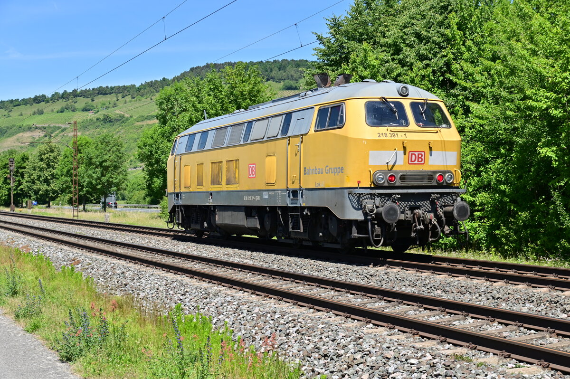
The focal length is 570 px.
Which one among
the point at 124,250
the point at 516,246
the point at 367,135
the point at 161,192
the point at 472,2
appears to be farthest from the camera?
the point at 161,192

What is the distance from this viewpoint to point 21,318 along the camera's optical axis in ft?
30.9

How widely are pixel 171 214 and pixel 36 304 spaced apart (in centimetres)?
1453

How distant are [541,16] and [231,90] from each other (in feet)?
75.8

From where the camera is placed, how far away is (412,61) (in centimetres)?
2438

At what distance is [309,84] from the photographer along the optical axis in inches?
1316

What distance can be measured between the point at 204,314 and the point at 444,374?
4.82m

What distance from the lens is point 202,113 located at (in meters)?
39.9

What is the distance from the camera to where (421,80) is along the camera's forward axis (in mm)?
21797

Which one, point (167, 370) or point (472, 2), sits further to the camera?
point (472, 2)

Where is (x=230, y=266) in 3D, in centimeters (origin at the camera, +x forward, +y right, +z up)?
(1419, -137, -192)

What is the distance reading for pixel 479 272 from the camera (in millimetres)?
11406

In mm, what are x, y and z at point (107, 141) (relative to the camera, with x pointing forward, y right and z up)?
(69500, -21705, 5840)

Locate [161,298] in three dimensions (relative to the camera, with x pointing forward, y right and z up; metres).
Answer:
(11.13, -2.42, -2.14)

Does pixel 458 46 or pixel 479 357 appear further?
pixel 458 46

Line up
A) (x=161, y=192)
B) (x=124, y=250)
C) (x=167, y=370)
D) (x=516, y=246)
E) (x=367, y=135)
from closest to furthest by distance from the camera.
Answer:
(x=167, y=370), (x=367, y=135), (x=516, y=246), (x=124, y=250), (x=161, y=192)

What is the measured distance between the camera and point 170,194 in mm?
23812

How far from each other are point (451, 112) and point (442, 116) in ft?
20.2

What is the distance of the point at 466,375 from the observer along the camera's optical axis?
19.0 ft

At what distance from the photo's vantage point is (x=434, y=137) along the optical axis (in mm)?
14031

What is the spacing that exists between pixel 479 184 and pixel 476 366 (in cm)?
1160

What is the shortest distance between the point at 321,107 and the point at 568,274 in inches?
269

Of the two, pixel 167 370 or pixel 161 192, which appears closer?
pixel 167 370
